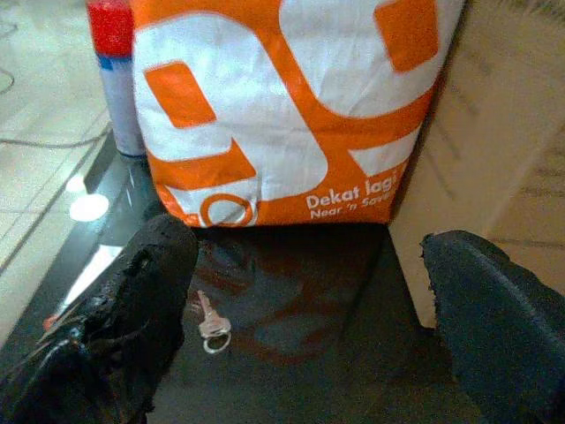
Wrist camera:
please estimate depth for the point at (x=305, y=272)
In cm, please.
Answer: 37.2 centimetres.
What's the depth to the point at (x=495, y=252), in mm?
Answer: 81 millimetres.
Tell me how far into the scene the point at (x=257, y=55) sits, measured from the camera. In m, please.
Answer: 0.264 metres.
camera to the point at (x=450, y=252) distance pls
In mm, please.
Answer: 90 millimetres.
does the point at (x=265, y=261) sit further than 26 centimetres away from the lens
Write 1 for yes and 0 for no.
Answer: 1
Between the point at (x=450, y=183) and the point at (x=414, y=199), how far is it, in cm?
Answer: 6.0 centimetres.
